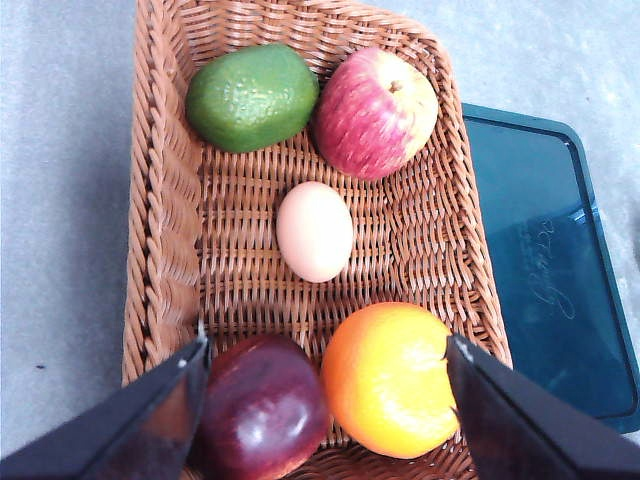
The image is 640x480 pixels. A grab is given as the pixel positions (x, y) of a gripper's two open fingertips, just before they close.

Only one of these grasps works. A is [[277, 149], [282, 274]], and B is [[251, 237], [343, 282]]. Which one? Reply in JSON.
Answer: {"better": "B", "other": "slips"}

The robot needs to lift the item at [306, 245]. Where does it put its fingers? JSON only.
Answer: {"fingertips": [[286, 178], [322, 303]]}

